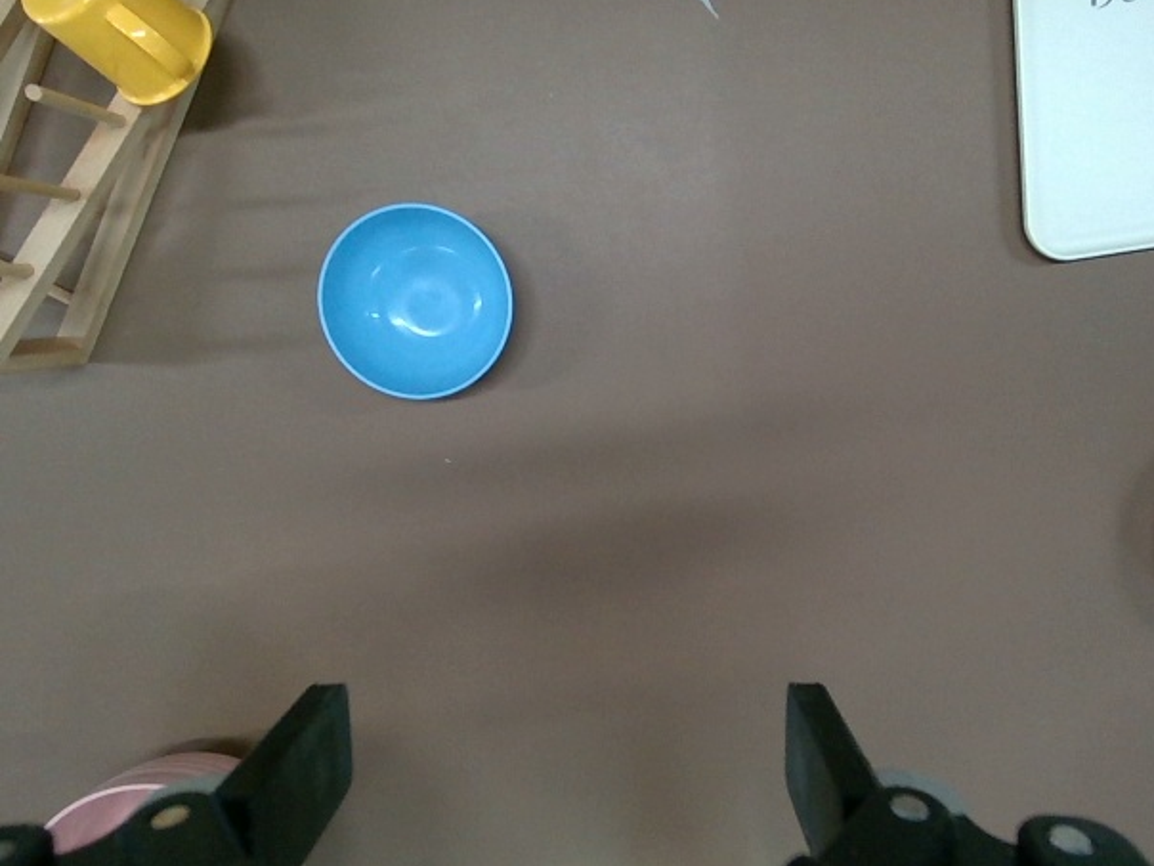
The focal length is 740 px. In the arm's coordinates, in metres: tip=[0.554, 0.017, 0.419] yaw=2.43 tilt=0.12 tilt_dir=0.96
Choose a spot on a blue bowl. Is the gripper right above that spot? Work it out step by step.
Blue bowl: pixel (413, 285)
Going straight down, the gripper lands at: (596, 387)
Error right in the image ≈ -0.134 m
Error up in the image ≈ 0.081 m
Image right, in the arm's axes = (cos(yaw), sin(yaw)) = (cos(2.43), sin(2.43)) = (-0.757, 0.653)
Image up, in the arm's axes = (-sin(yaw), cos(yaw)) = (-0.653, -0.757)
Move = error right · image right + error up · image up = -0.134 · (-0.757, 0.653) + 0.081 · (-0.653, -0.757) = (0.049, -0.149) m
Target = tip + move = (0.554, 0.017) + (0.049, -0.149) = (0.603, -0.132) m
Distance to move = √(0.049² + (-0.149)²) = 0.157 m
Lined up (within 0.02 m)? 0.157 ≥ 0.02, so no
